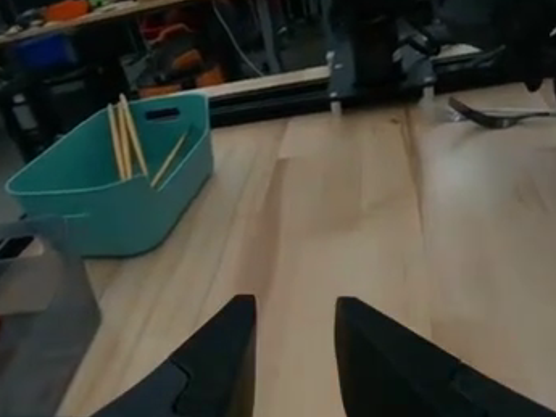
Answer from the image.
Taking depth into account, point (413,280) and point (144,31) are 301.0 cm apart.
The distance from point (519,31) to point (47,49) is 306.4 cm.
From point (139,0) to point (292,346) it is 263.9 cm.
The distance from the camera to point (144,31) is 303.5 cm.
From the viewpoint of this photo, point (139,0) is 261.4 cm away.
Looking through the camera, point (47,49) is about 295.1 cm away.
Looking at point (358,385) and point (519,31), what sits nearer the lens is point (358,385).
